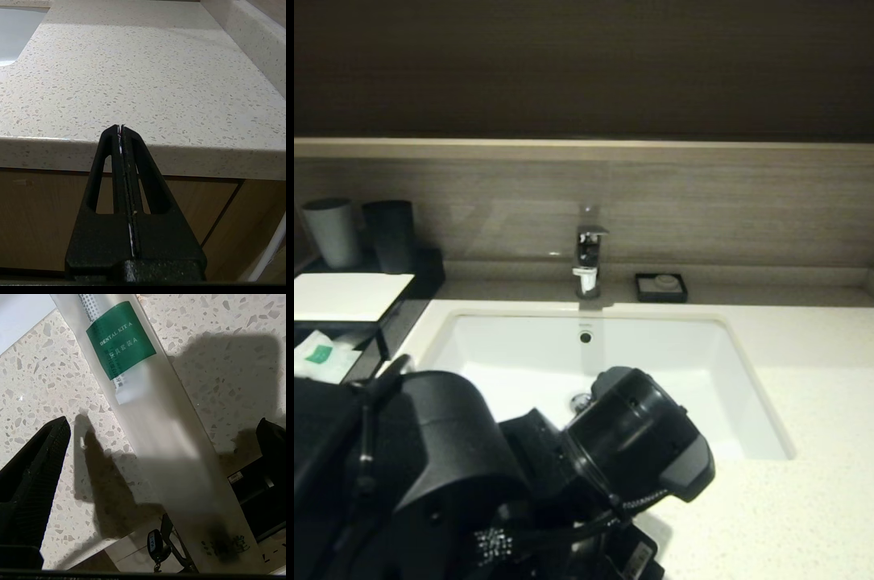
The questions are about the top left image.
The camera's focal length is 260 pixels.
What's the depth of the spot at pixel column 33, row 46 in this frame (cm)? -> About 33.7cm from the camera.
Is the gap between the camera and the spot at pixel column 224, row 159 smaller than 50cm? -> Yes.
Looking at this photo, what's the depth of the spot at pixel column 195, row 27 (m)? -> About 0.448m from the camera.
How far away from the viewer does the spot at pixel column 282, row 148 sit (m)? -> Somewhere near 0.240m.
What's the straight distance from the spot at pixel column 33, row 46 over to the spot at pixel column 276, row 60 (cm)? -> Estimated: 30.5cm.
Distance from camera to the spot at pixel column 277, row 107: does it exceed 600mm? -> No.
